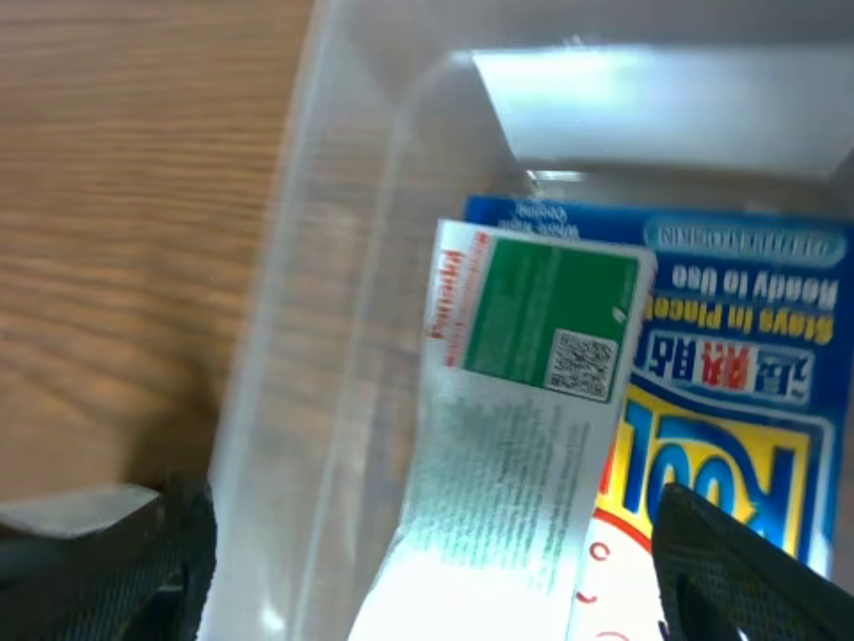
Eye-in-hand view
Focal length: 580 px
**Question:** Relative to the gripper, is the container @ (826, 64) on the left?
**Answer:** no

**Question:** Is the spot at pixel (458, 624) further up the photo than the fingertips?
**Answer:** No.

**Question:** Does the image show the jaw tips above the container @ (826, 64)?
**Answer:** No.

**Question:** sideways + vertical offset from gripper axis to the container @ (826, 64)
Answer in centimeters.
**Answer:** The gripper should go 12.0 cm to the right and 6.9 cm up.

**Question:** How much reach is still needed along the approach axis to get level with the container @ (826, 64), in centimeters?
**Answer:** Roughly 12.0 cm ahead of the tips.

